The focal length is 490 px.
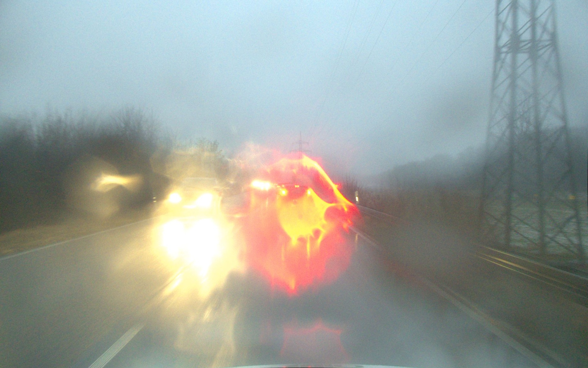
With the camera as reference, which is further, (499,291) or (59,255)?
(59,255)

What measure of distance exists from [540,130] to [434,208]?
17342 mm

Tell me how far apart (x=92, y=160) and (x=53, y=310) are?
24.6 m

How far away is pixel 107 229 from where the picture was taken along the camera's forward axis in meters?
15.5

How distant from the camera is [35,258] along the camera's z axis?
31.4 ft

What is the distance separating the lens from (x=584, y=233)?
6395 millimetres

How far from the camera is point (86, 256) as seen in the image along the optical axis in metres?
9.79

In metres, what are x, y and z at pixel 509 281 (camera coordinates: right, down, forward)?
(3.09, 1.40, 7.25)

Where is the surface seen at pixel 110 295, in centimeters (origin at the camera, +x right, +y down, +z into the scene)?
(-254, 147, 668)

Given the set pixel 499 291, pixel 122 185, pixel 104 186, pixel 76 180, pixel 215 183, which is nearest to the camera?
pixel 499 291

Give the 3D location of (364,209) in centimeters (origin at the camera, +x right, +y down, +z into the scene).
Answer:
(299, 124, 2244)

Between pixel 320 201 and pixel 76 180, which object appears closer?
pixel 320 201

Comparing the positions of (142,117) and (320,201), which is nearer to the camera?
(320,201)

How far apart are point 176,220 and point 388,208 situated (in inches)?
418

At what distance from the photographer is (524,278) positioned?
6.99 m

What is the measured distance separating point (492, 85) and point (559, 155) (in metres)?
20.9

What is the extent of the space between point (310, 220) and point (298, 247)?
125 centimetres

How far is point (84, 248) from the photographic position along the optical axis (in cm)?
1118

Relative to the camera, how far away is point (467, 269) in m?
8.97

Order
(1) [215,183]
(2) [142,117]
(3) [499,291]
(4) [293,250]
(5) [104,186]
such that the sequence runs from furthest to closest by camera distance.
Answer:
(2) [142,117] > (5) [104,186] > (1) [215,183] > (4) [293,250] > (3) [499,291]

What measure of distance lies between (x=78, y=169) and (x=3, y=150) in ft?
26.8

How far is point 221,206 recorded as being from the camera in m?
23.1

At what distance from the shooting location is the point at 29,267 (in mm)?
8573
